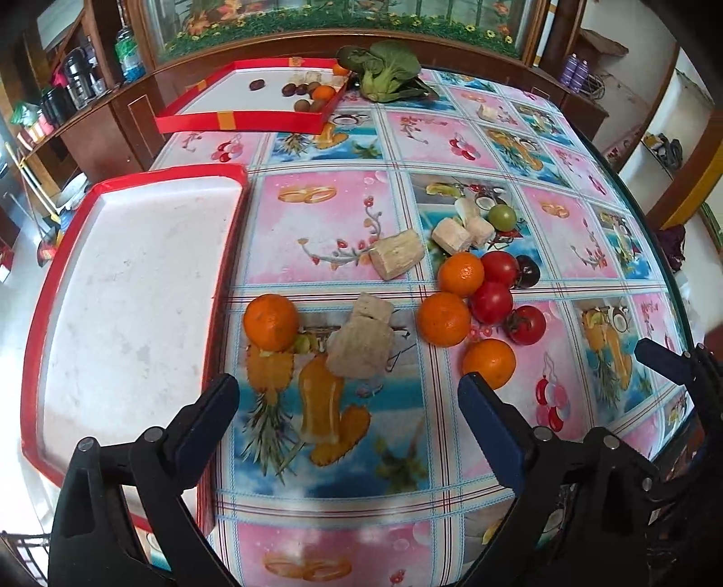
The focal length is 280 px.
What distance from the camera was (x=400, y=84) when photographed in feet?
1.054

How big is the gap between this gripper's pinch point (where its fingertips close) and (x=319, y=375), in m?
0.050

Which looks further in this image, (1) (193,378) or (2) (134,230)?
(2) (134,230)

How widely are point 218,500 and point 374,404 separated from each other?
4.92 inches

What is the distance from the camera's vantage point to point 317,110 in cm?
29.1

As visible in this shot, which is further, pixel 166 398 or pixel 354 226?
pixel 354 226

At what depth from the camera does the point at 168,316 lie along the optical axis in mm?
180

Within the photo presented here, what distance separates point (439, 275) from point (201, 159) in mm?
293

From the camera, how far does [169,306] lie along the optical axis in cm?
18.3

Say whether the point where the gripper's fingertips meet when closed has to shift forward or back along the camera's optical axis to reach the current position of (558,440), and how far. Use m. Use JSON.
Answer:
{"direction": "back", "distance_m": 0.073}

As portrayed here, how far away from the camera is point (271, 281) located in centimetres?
20.4

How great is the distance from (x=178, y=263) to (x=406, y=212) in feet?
0.665

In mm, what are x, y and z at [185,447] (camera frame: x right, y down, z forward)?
(-48, 45, 64)

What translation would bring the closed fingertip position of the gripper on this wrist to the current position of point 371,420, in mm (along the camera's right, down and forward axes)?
(15, 43, 31)

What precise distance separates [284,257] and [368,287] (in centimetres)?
7.0

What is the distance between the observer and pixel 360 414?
0.163m

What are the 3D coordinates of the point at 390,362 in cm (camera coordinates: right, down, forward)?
(2.9, 4.4, 17.8)

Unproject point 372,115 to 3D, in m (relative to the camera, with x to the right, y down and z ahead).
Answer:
(0.034, -0.246, 0.320)

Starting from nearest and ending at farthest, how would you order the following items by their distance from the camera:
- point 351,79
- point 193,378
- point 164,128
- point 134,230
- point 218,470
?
point 218,470 → point 193,378 → point 134,230 → point 164,128 → point 351,79

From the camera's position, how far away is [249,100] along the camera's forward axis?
1.087 ft

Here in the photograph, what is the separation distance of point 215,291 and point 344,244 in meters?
0.105

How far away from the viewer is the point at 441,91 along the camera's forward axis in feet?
1.264

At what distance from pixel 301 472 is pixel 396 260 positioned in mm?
153

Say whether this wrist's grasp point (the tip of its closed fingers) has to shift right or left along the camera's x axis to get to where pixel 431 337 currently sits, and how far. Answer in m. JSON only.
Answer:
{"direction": "right", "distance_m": 0.053}

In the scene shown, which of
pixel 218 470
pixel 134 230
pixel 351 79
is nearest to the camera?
pixel 218 470

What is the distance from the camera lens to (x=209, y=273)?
7.88 inches

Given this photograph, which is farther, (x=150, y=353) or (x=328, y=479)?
(x=150, y=353)
